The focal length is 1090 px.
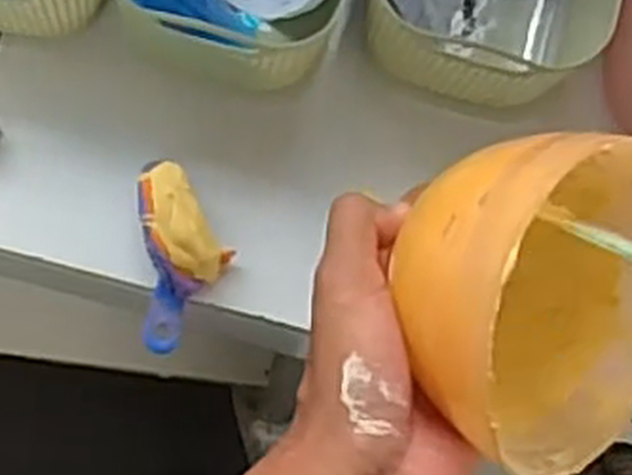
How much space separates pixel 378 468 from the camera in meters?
0.369

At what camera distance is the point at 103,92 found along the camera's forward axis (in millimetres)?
562

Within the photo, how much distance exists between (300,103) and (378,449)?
0.241 meters

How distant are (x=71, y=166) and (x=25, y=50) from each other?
67mm

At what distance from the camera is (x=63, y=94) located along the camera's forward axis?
0.561 metres

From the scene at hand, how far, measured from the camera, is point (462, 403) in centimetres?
36.8

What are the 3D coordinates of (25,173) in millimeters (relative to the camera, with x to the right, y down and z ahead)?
(-151, -33, 554)

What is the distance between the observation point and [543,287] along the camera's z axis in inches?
17.74

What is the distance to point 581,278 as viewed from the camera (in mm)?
448

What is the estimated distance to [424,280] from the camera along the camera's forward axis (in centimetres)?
37.9

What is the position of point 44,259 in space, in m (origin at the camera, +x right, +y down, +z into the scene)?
(-0.139, 0.011, 0.551)

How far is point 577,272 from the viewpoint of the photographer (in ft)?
1.473

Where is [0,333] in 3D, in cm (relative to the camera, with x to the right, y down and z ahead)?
(-41.6, 12.6, 142.3)

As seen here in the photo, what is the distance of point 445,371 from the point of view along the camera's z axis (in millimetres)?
368

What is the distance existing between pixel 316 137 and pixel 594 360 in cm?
19.7

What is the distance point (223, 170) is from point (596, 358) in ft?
0.714
